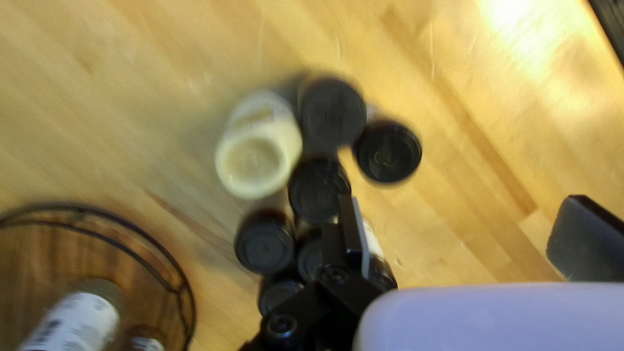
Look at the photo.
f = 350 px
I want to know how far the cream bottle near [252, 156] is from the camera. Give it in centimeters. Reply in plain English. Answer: The depth is 20.2 cm.
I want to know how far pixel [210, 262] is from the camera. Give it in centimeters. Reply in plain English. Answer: The depth is 37.9 cm.
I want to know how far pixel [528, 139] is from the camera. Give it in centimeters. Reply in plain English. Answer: The depth is 35.2 cm.
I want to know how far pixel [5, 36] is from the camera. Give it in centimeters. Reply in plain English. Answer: The depth is 29.2 cm.
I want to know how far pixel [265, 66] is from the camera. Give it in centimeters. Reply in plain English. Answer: The depth is 31.3 cm.
